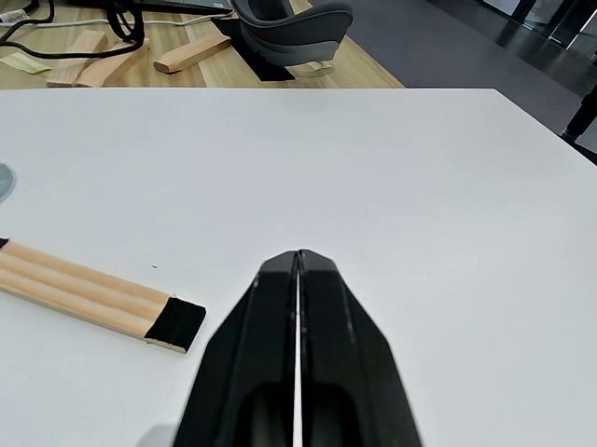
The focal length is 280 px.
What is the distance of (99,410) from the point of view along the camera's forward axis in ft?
0.406

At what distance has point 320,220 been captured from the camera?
0.717ft

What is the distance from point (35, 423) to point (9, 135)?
8.42 inches

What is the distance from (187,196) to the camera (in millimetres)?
208

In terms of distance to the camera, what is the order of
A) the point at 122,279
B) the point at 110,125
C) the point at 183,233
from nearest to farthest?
the point at 122,279 → the point at 183,233 → the point at 110,125

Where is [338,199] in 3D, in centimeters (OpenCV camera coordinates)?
(3.4, -3.4, 23.6)

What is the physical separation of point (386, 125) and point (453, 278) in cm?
19.9

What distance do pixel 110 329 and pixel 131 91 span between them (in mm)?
240

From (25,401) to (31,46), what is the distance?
39.4 cm

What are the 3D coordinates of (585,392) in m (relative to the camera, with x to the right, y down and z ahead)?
(0.178, 0.095, 0.171)

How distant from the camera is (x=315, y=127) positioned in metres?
0.297

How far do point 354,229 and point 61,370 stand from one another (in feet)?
0.621

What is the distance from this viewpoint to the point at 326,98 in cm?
34.0

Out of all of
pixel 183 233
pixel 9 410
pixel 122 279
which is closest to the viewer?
pixel 9 410

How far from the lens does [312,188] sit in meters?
0.238

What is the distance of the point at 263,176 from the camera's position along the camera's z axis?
23.6cm

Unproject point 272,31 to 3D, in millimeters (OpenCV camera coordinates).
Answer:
(-30, -251, 340)

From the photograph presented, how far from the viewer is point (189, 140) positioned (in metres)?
0.248

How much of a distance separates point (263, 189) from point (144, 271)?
0.105 metres

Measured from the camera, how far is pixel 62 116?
0.236 m

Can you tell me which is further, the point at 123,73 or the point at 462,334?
the point at 123,73

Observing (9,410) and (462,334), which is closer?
(9,410)

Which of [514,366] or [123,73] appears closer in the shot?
[514,366]
